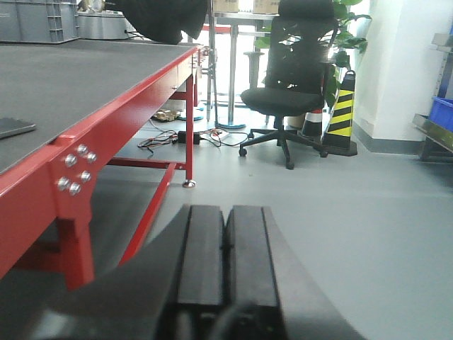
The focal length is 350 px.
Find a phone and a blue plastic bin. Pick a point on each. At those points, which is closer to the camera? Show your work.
Phone: pixel (11, 127), depth ≈ 55.7 cm
Blue plastic bin: pixel (441, 115), depth ≈ 214.8 cm
Comparison: 55.7 < 214.8
Closer to the camera: phone
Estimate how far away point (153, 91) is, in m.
1.014
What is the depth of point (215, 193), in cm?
199.6
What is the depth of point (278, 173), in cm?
226.5
